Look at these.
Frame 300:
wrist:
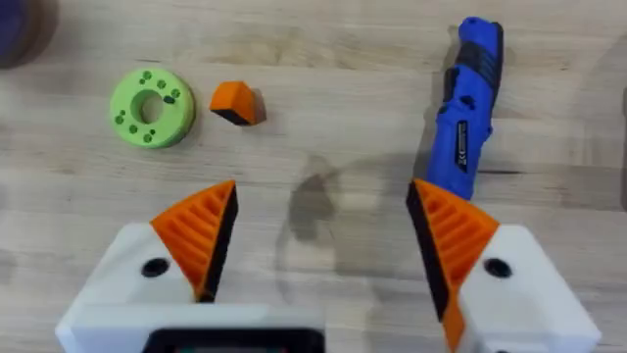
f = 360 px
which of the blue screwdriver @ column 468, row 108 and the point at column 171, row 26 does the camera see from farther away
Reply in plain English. I'd go with the point at column 171, row 26.
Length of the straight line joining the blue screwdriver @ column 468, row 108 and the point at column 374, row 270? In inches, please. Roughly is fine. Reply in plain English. Just about 8 in.
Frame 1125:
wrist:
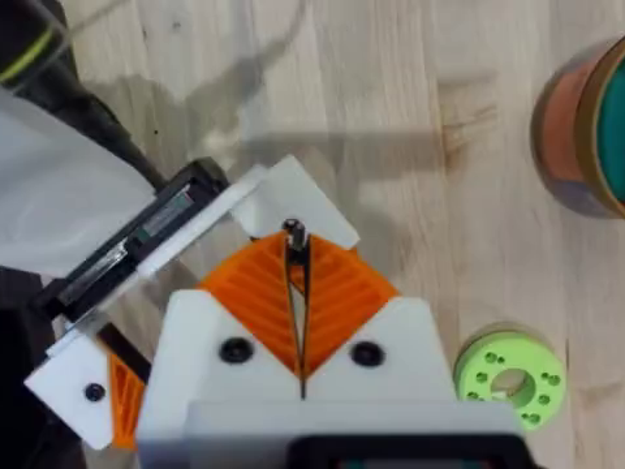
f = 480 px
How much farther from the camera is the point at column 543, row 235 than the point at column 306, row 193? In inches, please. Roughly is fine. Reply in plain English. The gap is 8 in.
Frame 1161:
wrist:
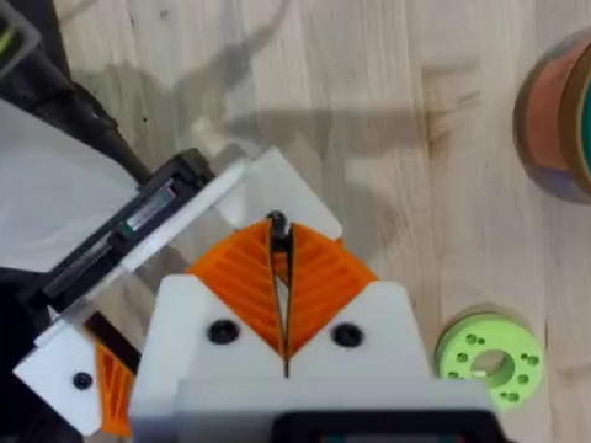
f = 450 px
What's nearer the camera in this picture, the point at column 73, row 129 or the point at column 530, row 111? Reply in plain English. It's the point at column 73, row 129.
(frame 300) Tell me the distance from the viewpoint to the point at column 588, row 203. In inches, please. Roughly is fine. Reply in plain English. Close to 15 in.
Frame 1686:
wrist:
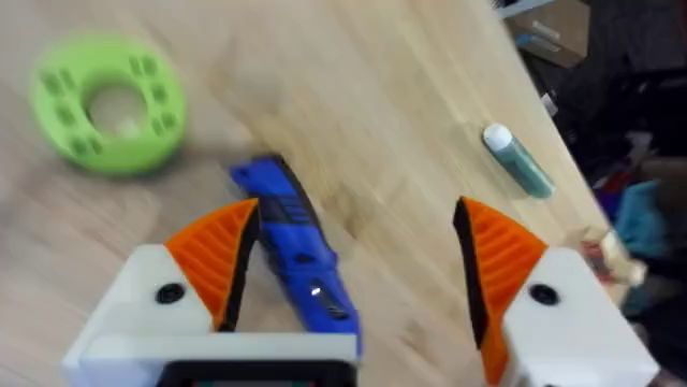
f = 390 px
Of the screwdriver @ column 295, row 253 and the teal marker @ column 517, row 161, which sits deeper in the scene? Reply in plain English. It's the teal marker.
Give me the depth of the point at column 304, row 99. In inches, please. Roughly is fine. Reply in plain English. Approximately 14 in.
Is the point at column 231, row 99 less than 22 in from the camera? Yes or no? yes
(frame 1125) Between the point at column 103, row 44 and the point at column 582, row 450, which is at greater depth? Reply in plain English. The point at column 582, row 450 is deeper.
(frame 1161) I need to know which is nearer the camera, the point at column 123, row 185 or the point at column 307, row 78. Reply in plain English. The point at column 123, row 185 is closest.
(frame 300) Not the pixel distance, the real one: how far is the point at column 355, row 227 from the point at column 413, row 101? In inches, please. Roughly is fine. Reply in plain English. 6 in or so.
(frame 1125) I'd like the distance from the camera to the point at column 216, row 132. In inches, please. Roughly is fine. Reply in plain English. 15 in or so.
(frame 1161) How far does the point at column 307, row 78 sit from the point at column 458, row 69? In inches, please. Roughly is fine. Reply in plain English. roughly 5 in
